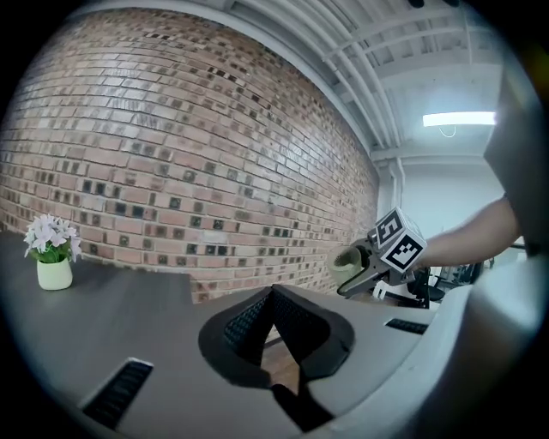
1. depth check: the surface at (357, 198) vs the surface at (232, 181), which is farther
the surface at (357, 198)
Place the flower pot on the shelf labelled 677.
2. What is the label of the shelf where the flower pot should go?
The flower pot should go on the shelf labelled 677.
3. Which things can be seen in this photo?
Flowers in a pot, brick wall, table, grippers, tagged cube, arm, ceiling light
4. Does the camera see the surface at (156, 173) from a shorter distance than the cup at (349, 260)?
nope
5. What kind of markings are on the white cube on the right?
Black-and-white square tag patterns
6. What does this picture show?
A wide-angle view over a grey table beside a wall, with a gripper in front, a potted plant on the left and a person's arm reaching in with another gripper on the right.
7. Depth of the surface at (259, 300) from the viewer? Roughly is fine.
3 inches
